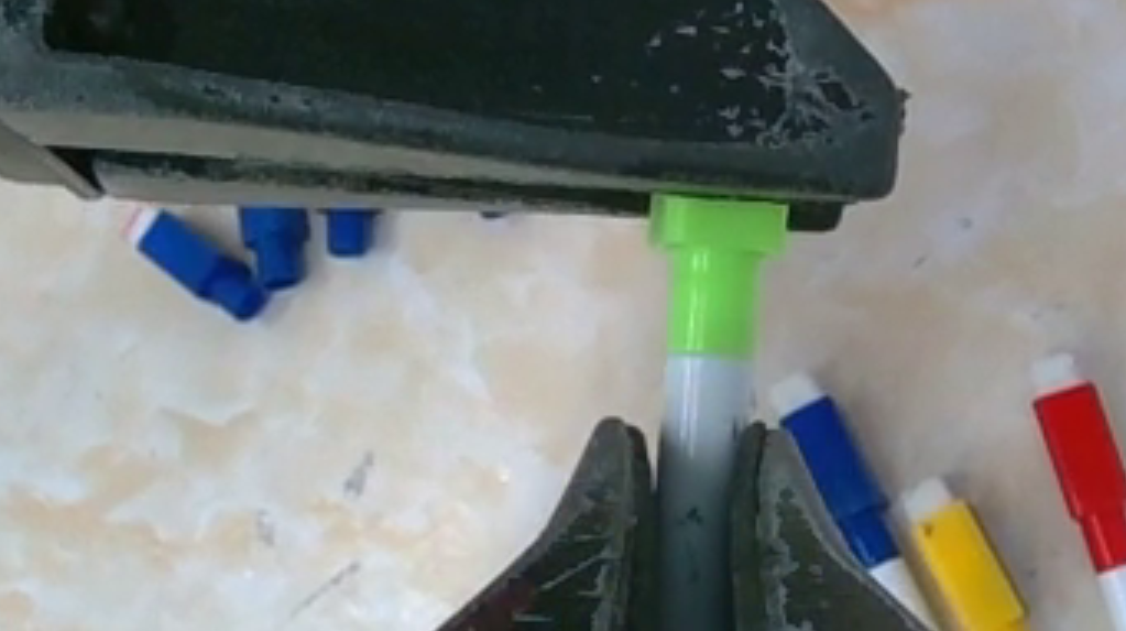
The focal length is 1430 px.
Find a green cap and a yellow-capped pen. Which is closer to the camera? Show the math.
Green cap: at (721, 236), depth: about 14.4 cm
Yellow-capped pen: at (985, 609), depth: about 25.8 cm
Depths: 14.4 < 25.8
Closer: green cap
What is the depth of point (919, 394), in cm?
28.6
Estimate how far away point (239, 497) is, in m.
0.324
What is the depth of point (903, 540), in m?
0.277
